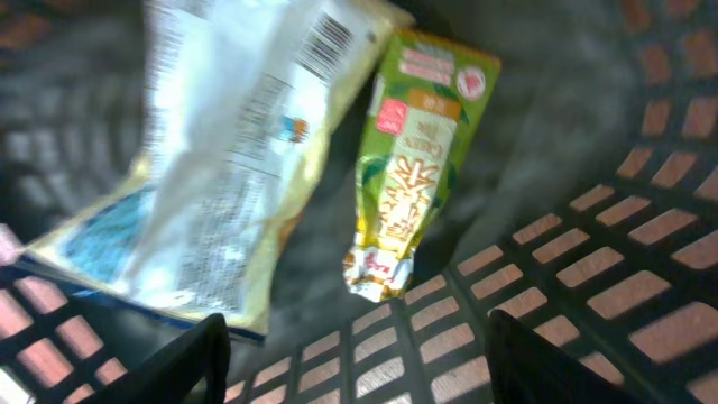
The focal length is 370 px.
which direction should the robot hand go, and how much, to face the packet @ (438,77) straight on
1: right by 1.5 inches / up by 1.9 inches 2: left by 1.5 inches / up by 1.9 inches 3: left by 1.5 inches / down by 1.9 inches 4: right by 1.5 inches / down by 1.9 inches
1
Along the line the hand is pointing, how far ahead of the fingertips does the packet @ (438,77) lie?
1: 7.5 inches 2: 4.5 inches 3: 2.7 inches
2
